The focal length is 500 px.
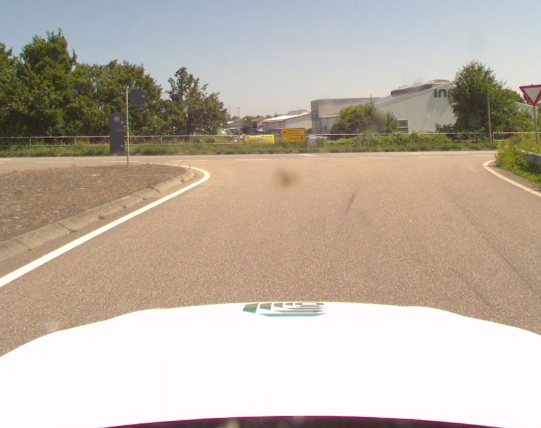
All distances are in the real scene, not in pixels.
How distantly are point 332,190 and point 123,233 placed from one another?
520cm

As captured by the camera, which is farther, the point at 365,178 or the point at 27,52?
the point at 27,52

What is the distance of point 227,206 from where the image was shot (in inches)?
359

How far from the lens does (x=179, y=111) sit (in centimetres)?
3727

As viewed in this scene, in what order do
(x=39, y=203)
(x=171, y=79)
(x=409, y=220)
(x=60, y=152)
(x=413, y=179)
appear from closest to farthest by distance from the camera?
1. (x=409, y=220)
2. (x=39, y=203)
3. (x=413, y=179)
4. (x=60, y=152)
5. (x=171, y=79)

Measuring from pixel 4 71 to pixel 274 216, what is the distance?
38.8 meters

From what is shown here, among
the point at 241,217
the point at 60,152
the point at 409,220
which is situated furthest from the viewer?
the point at 60,152

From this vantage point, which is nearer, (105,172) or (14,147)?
(105,172)

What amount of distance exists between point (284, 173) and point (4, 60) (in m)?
32.9

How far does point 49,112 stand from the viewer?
3462 centimetres

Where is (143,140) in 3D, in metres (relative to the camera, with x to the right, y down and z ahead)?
(-9.62, -5.47, 37.35)

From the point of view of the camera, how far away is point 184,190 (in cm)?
1161

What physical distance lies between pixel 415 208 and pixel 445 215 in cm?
80

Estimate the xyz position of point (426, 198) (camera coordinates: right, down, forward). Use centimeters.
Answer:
(294, -31, 951)

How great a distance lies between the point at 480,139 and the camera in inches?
1549

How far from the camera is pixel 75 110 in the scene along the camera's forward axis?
42.4m

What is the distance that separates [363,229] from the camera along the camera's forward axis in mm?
6937

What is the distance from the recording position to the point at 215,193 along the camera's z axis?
11.1 m

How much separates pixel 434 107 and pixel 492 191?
66170mm

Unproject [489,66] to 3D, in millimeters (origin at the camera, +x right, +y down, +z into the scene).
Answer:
(18205, -12020, 39653)

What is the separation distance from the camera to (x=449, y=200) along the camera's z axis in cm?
927

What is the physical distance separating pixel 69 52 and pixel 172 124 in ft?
32.4
